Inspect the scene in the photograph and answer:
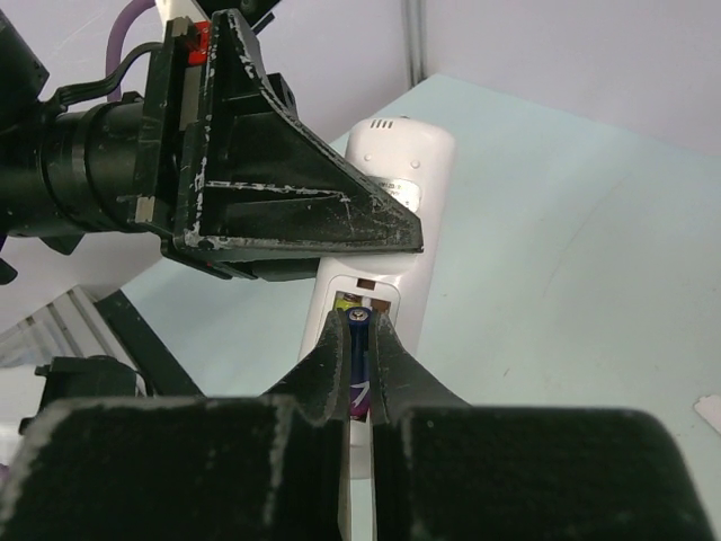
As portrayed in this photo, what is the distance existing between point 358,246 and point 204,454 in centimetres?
12.7

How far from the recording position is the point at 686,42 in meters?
0.535

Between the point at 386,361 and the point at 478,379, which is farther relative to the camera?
the point at 478,379

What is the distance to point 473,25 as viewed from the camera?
2.372ft

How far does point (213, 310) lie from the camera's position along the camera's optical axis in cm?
56.1

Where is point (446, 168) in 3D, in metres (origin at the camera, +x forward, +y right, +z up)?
(0.175, 0.032, 0.042)

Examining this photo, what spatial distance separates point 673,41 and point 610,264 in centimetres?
29.6

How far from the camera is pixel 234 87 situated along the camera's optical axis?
0.170m

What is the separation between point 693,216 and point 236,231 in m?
0.592

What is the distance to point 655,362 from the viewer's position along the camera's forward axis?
0.434m

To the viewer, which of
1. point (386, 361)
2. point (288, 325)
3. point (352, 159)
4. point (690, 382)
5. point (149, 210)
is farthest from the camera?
point (288, 325)

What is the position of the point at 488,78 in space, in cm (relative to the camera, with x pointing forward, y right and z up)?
(76.2, 21.3, 34.0)

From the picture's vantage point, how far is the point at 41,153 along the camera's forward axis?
185 millimetres

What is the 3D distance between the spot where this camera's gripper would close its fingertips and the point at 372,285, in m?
0.020

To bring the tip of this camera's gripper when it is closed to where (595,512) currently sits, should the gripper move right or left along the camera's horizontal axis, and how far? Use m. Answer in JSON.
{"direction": "right", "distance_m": 0.017}

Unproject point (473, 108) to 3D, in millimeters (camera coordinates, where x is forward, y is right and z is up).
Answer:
(761, 187, 285)

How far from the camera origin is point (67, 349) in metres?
0.553

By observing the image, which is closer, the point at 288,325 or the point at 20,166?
the point at 20,166

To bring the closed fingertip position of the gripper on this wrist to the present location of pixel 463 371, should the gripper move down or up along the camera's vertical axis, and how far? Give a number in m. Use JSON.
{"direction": "down", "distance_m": 0.085}

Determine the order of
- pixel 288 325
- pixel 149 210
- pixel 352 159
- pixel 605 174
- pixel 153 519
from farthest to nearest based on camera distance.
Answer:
pixel 605 174
pixel 288 325
pixel 352 159
pixel 149 210
pixel 153 519

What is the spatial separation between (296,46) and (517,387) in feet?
1.932

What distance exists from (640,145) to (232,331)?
62.4 centimetres

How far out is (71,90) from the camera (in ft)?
0.614

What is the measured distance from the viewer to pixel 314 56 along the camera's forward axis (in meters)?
0.715

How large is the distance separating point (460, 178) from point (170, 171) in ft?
1.775

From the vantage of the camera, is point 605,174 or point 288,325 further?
point 605,174

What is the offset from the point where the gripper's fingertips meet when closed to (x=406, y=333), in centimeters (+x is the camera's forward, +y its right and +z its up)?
(1.9, 1.7, -0.6)
